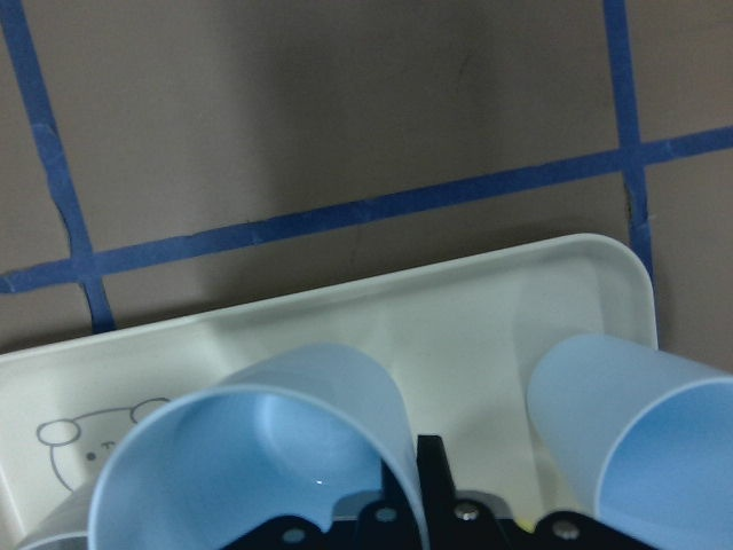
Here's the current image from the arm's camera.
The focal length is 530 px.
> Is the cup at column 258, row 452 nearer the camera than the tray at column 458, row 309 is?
Yes
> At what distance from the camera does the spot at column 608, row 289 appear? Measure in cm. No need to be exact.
Approximately 24 centimeters
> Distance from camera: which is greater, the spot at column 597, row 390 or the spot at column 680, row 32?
The spot at column 680, row 32
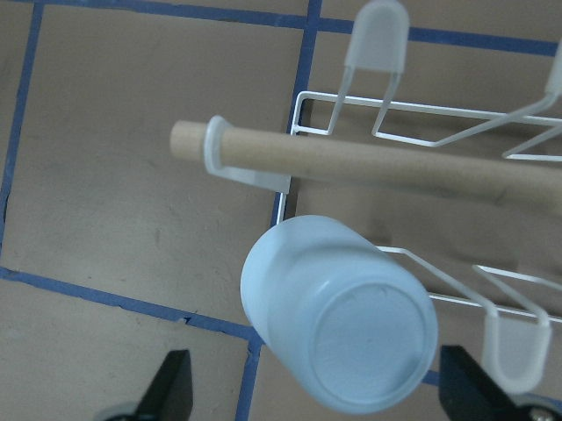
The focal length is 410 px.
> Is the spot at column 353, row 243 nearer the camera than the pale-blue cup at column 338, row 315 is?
No
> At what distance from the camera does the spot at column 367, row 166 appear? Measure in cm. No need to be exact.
Approximately 13 centimeters
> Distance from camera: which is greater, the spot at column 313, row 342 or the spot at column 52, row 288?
The spot at column 52, row 288
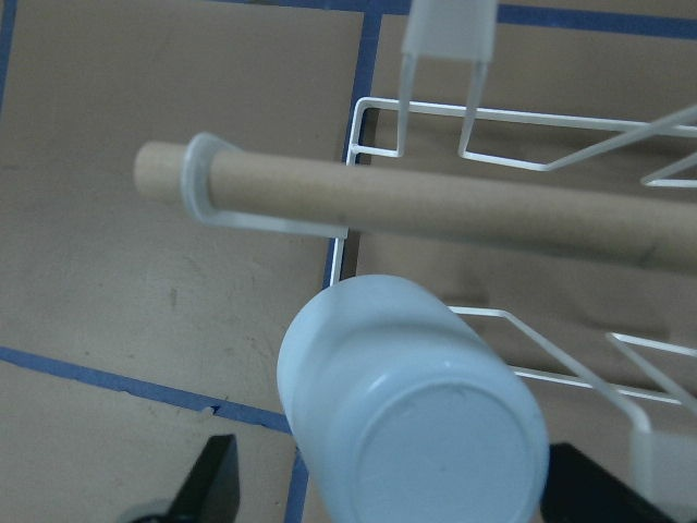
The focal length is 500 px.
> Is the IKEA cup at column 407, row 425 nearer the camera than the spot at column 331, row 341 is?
Yes
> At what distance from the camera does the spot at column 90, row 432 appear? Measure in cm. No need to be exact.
Approximately 31 centimeters
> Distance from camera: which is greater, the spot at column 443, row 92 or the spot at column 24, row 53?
The spot at column 24, row 53
